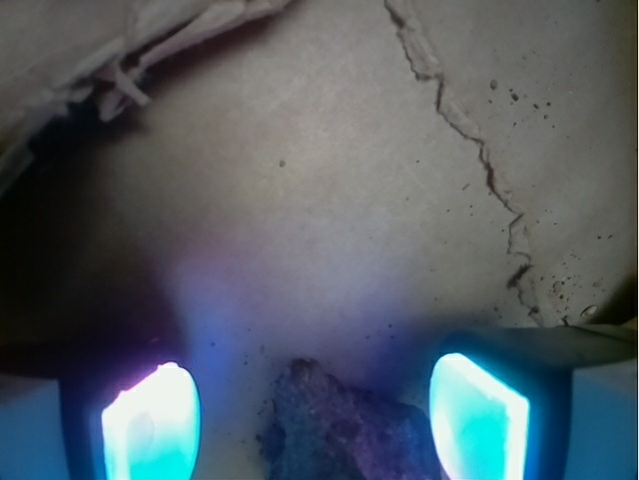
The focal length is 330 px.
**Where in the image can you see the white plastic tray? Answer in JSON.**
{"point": null}

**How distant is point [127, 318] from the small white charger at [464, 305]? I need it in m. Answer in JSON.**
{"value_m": null}

**What's the distance to point [442, 274] from the camera position? I need it in m. Answer in JSON.**
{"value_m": 0.079}

**At which pixel can you see the jagged crack, and how far away, in m? Answer in JSON.**
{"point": [483, 148], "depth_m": 0.072}

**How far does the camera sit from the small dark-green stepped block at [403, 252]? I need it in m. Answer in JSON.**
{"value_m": null}

